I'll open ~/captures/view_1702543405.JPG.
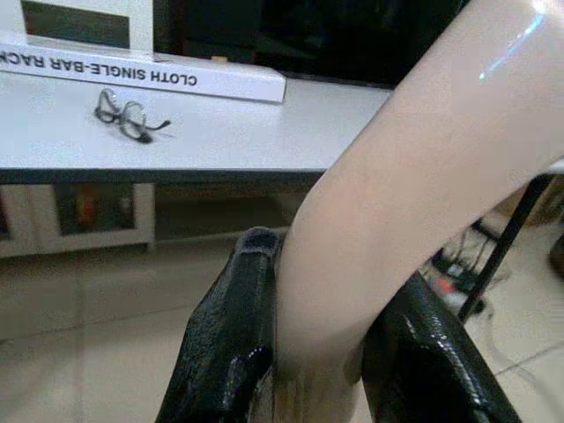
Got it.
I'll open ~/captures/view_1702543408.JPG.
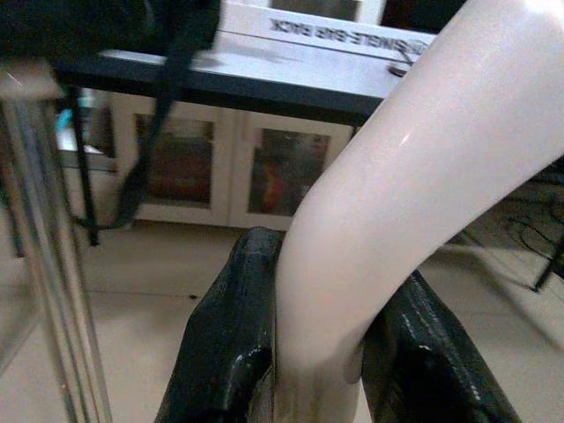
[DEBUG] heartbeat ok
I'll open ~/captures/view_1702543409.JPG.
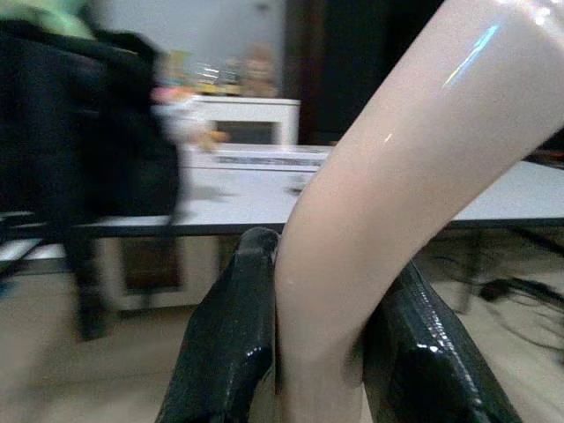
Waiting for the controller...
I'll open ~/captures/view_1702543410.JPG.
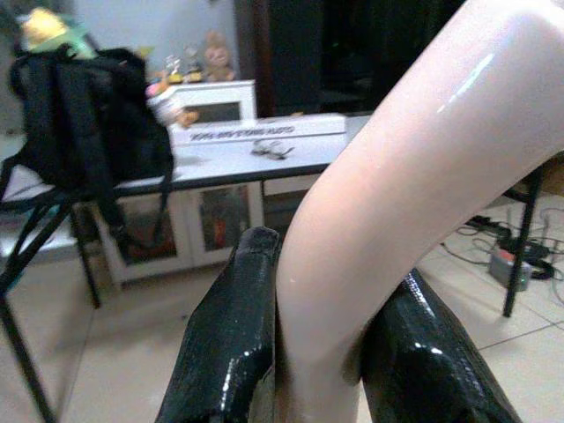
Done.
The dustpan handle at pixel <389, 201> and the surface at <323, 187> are 0.5 inches apart.
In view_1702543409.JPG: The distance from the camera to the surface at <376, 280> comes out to 2.4 inches.
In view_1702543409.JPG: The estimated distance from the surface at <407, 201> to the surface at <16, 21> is 19.6 inches.
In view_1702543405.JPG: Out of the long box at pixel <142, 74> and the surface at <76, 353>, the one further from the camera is the surface at <76, 353>.
